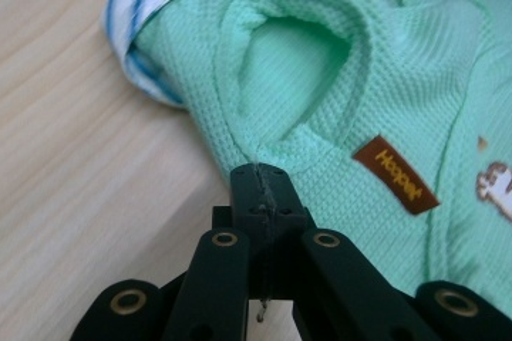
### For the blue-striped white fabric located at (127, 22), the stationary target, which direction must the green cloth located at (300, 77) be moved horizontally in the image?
left

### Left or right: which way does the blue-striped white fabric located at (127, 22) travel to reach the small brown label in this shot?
right

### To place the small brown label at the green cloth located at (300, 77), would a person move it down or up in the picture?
up

